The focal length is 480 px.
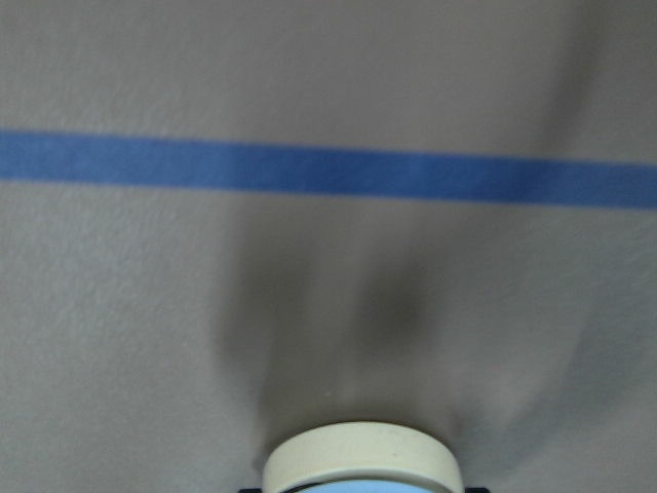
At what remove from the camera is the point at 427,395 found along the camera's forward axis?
6.80 inches

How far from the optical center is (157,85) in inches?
5.02

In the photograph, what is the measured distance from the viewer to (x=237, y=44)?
0.404ft
